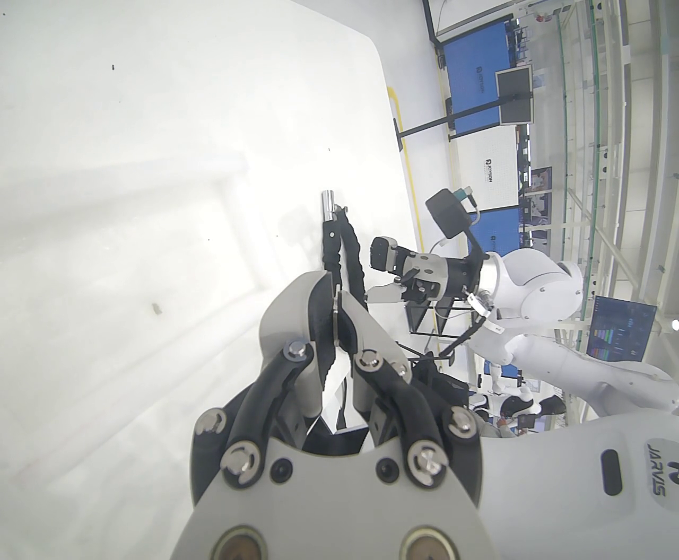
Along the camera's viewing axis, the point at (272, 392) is 7.8 cm out.
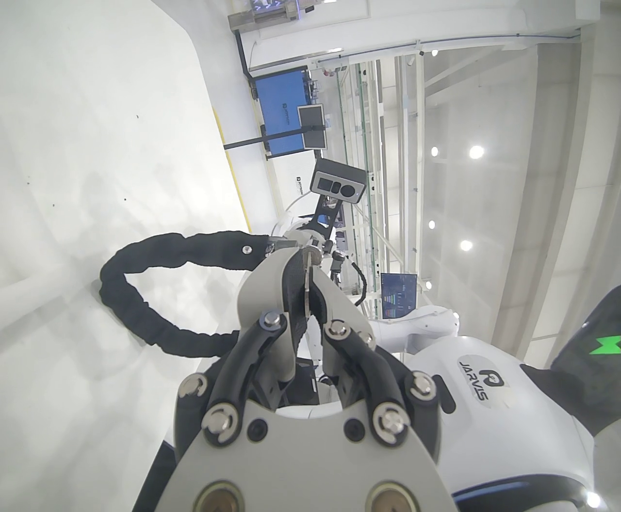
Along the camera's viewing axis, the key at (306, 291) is 12.3 cm out.
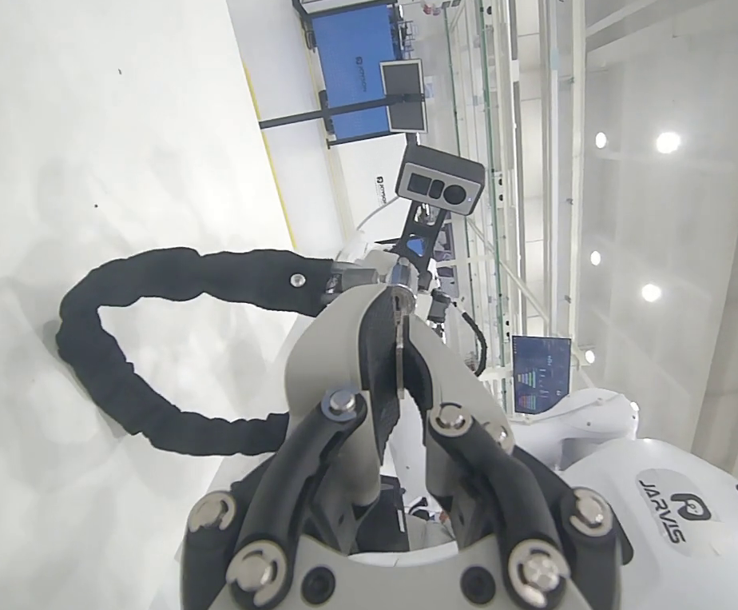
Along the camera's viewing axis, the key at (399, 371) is 12.2 cm out.
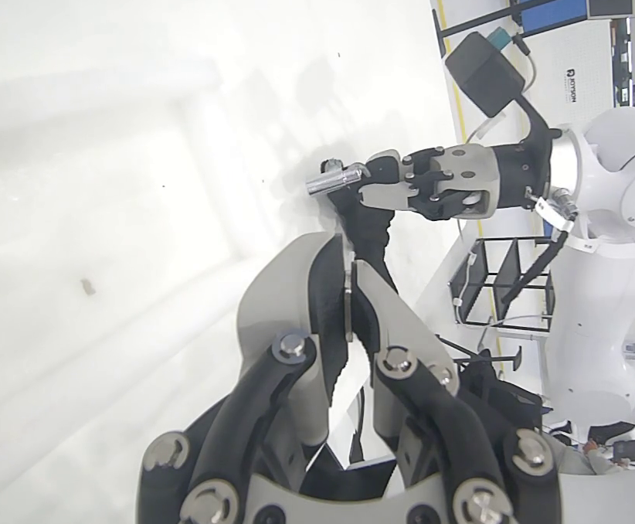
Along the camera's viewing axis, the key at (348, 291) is 12.6 cm out.
